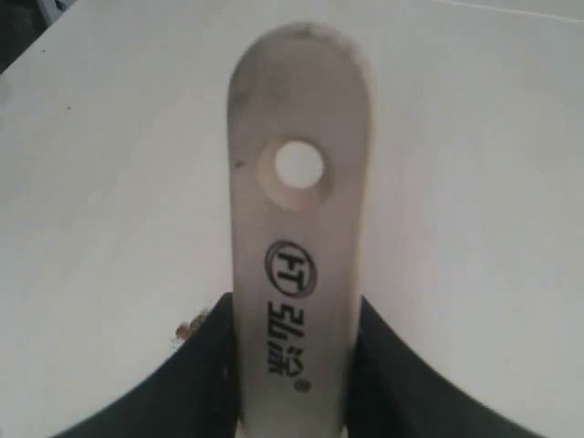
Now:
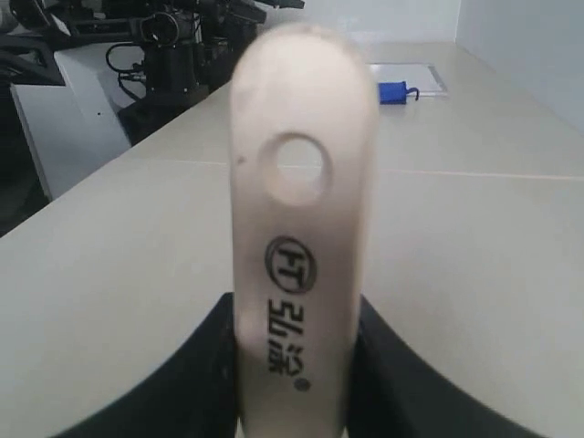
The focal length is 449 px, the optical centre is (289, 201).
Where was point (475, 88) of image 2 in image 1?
out of view
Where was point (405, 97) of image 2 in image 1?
out of view
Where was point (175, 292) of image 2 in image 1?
[208, 88]
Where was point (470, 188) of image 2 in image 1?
[454, 16]
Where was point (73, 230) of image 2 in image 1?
[108, 27]
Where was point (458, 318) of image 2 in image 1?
[419, 122]
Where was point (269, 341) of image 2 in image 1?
moved
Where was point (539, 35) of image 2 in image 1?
out of view
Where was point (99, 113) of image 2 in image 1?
out of view
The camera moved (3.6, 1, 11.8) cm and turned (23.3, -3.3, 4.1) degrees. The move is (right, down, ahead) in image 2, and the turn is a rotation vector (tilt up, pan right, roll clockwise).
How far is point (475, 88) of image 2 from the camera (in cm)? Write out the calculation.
Match in image 1: out of view, so can't triangulate
Depth by eye ≈ 103.2 cm
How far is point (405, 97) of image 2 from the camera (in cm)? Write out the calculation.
Match in image 1: out of view, so can't triangulate
Depth by eye ≈ 93.9 cm
